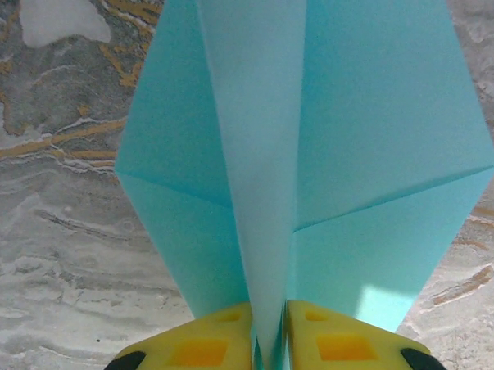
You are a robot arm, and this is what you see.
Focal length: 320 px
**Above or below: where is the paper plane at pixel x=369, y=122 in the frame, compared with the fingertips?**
above

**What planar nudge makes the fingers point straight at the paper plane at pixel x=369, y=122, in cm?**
2.7 right and 5.2 up

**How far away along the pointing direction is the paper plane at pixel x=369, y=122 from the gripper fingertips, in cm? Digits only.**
2.0

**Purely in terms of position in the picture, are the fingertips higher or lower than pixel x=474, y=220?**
lower

